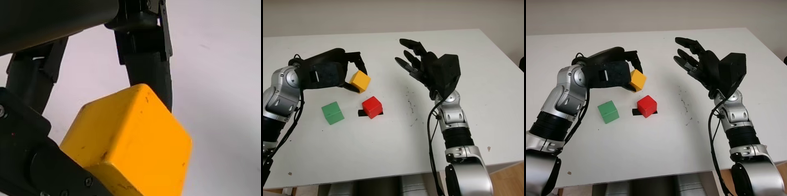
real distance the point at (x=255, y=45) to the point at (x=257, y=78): 0.059 m
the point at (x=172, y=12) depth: 0.423 m
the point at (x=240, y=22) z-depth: 0.438 m
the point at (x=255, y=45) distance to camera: 0.410 m
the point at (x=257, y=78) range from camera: 0.371 m
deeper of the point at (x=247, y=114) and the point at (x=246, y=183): The point at (x=247, y=114)
